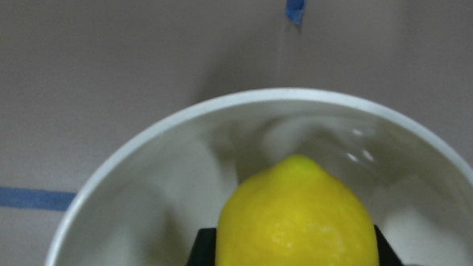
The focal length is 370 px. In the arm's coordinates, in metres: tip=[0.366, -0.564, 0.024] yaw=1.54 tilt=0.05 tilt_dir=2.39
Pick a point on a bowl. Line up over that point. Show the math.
Bowl: pixel (265, 98)
Where the gripper would land: (286, 245)
Gap right in the picture ~ -0.008 m
Gap up in the picture ~ 0.063 m
Picture right, in the arm's axes = (cos(yaw), sin(yaw)) = (cos(1.54), sin(1.54)) = (0.031, 1.000)
Picture up, in the arm's axes = (-sin(yaw), cos(yaw)) = (-1.000, 0.031)
Move = gap right * picture right + gap up * picture up = -0.008 * (0.031, 1.000) + 0.063 * (-1.000, 0.031) = (-0.063, -0.006) m
Goal = tip + move = (0.366, -0.564) + (-0.063, -0.006) = (0.303, -0.570) m
Distance to move = sqrt((-0.063)**2 + (-0.006)**2) = 0.063 m
Lined up before moving (within 0.02 m)? 0.063 >= 0.02, so no
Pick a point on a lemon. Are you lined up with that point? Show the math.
Lemon: pixel (296, 239)
Where the gripper would land: (286, 245)
Gap right in the picture ~ -0.001 m
Gap up in the picture ~ 0.018 m
Picture right, in the arm's axes = (cos(yaw), sin(yaw)) = (cos(1.54), sin(1.54)) = (0.031, 1.000)
Picture up, in the arm's axes = (-sin(yaw), cos(yaw)) = (-1.000, 0.031)
Move = gap right * picture right + gap up * picture up = -0.001 * (0.031, 1.000) + 0.018 * (-1.000, 0.031) = (-0.018, 0.000) m
Goal = tip + move = (0.366, -0.564) + (-0.018, 0.000) = (0.348, -0.564) m
Distance to move = sqrt((-0.018)**2 + 0.000**2) = 0.018 m
Lined up (within 0.02 m)? 0.018 < 0.02, so yes
